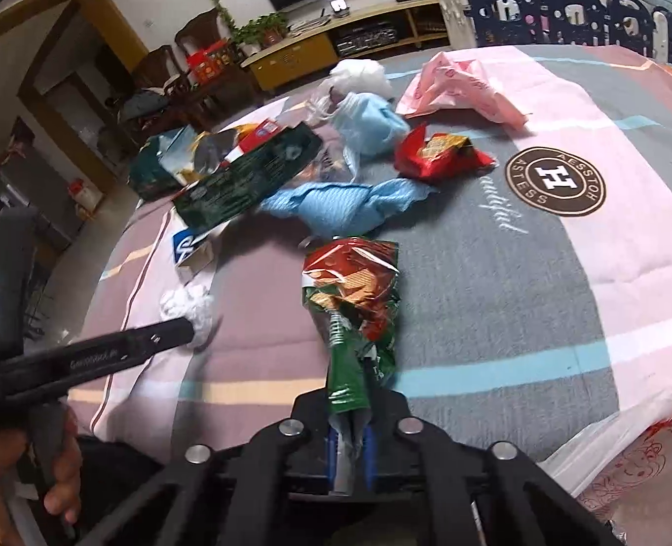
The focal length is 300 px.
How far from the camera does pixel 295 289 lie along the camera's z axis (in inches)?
8.24

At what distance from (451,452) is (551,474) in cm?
7.2

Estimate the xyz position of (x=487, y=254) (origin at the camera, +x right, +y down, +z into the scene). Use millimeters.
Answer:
(90, -12, 166)

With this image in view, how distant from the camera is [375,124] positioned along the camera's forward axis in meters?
0.23

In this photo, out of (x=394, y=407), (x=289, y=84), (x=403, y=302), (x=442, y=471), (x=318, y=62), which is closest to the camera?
(x=442, y=471)

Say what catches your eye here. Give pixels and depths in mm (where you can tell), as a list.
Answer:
- striped pink-grey tablecloth (626, 246)
- crinkled green-and-red snack wrapper (355, 310): 142 mm

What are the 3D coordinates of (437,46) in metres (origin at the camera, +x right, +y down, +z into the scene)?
(0.695, -1.652, 1.645)

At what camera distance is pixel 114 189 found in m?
3.27

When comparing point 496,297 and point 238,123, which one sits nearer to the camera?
point 496,297

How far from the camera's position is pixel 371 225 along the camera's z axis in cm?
19.8

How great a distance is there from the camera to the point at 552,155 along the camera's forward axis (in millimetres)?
186

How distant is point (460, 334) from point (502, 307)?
2.8cm

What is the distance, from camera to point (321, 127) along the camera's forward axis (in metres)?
0.34

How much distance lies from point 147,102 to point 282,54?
126.0 cm

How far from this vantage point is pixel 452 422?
12.3cm

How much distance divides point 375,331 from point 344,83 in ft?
0.94

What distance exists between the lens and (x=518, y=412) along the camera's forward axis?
112 millimetres

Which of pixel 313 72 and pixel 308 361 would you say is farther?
pixel 313 72
